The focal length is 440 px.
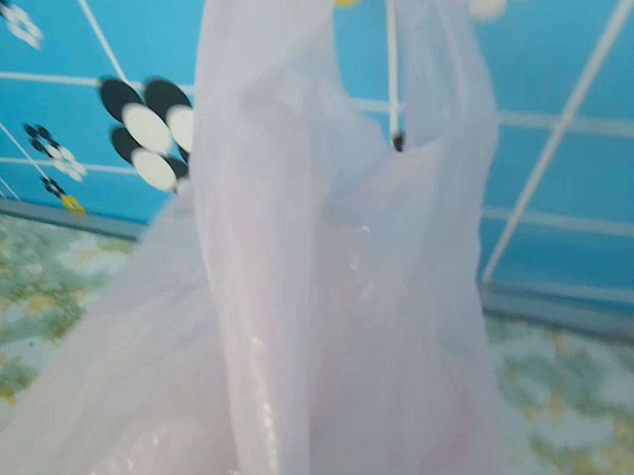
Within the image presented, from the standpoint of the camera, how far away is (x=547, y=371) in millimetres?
359

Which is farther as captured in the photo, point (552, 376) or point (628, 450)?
point (552, 376)

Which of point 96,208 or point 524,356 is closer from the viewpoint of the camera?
point 524,356

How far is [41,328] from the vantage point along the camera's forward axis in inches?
17.72

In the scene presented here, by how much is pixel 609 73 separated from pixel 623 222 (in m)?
0.116

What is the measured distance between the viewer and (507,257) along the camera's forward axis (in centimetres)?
39.5

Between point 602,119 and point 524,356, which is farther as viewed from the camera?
point 524,356

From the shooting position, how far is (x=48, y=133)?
0.482m

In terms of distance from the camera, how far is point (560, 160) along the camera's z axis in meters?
0.316

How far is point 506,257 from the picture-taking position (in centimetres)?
39.6

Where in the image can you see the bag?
[285,319]

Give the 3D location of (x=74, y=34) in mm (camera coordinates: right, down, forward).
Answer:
(-219, -172, 363)

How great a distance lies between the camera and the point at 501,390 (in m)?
0.354

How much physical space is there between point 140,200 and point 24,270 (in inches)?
6.69

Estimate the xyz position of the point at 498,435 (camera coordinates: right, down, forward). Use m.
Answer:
(0.123, 0.129, 0.322)

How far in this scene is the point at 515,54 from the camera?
0.275 meters

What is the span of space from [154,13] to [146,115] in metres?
0.107

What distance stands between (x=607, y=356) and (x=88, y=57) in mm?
496
